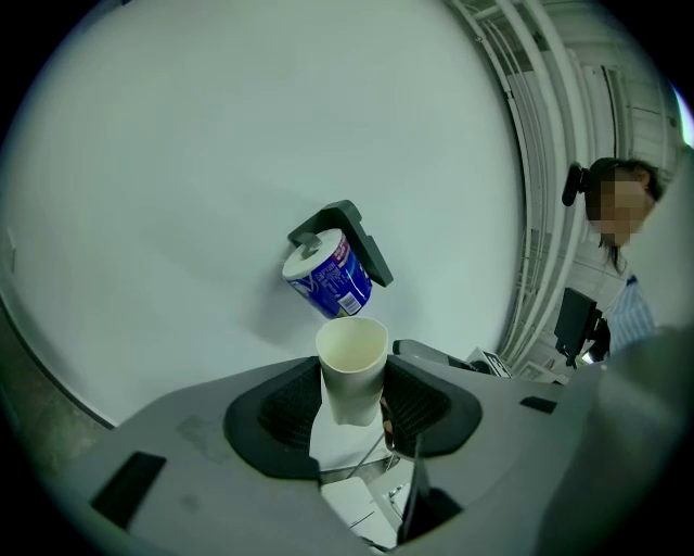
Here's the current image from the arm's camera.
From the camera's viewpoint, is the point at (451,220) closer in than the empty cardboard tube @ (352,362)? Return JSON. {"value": false}
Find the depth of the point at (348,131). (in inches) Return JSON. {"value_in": 10.3}
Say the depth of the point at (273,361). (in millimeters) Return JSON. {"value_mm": 335}
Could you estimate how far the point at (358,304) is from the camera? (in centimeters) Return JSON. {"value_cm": 23.1}
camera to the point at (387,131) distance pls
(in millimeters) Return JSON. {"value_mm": 294}
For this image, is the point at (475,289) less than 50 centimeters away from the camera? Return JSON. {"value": false}
